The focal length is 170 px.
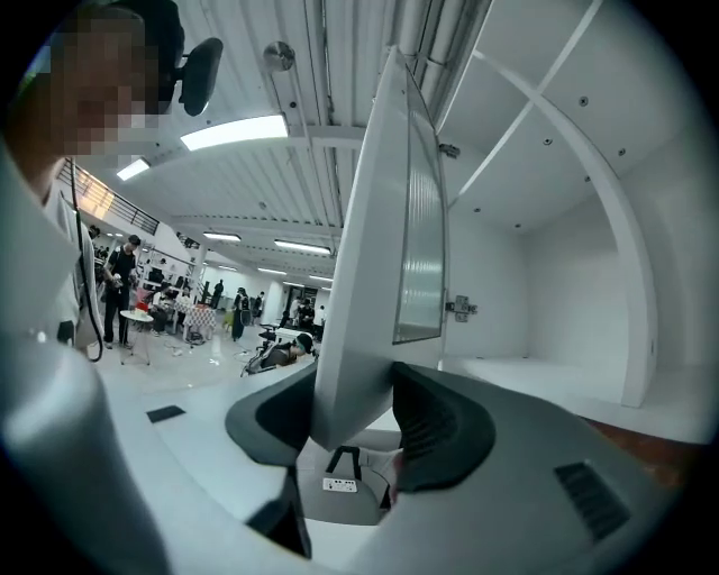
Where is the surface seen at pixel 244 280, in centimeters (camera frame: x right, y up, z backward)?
(-357.9, 6.5, -463.9)

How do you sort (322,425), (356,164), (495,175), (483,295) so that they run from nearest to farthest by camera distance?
(322,425) < (495,175) < (483,295) < (356,164)

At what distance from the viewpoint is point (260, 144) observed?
122.4 cm

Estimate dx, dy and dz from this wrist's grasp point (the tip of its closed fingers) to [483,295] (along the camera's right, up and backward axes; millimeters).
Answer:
(259, 25, -197)

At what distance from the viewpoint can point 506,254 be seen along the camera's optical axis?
0.33 m

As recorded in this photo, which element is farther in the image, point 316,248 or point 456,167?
point 316,248

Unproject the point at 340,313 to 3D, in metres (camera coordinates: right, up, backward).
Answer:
(-0.008, -0.013, -0.070)

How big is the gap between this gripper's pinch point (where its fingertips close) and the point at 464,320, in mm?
279

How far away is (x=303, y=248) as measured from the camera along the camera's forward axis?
3.38 m

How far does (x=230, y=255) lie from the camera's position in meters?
4.14

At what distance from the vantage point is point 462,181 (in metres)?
0.37

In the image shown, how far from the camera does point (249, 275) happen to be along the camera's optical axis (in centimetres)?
468.2

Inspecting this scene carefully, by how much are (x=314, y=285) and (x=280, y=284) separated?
1035 mm

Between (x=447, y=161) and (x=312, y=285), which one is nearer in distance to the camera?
(x=447, y=161)

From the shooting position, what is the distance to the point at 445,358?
27.6 centimetres

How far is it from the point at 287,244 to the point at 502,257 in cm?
369.0

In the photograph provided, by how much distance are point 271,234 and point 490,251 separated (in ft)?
12.32

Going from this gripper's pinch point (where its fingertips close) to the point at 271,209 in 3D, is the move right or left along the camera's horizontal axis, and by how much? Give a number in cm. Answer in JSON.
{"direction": "left", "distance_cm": 157.7}

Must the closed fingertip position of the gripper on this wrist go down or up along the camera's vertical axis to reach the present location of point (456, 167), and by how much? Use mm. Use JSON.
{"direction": "up", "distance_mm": 367}

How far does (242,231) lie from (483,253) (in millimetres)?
4271

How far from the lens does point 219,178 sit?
1865 mm

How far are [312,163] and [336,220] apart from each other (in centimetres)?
122.4

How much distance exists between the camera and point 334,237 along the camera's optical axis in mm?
3081

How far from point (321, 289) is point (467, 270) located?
195.12 inches

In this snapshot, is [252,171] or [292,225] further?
[292,225]

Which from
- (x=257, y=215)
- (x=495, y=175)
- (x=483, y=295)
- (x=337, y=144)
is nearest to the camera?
(x=495, y=175)

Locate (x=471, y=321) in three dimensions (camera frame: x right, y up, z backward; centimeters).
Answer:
(21.5, -7.7, -29.2)
